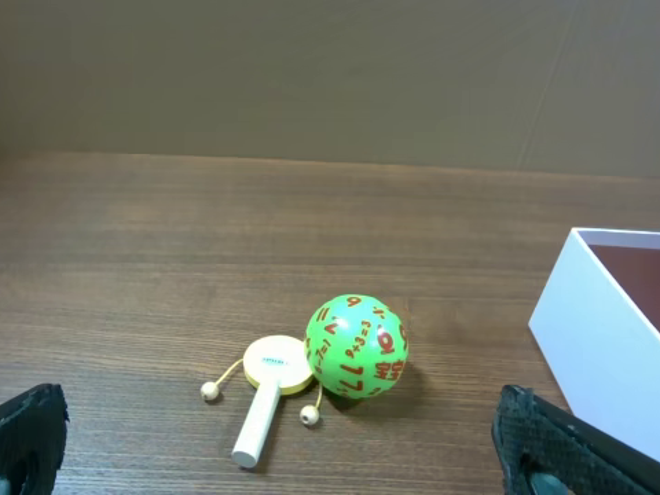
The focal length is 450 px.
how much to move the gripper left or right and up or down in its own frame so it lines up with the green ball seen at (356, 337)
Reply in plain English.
It's 44 millimetres right and 90 millimetres down in the gripper's frame.
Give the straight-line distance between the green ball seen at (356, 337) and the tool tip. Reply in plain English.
174 millimetres, roughly.
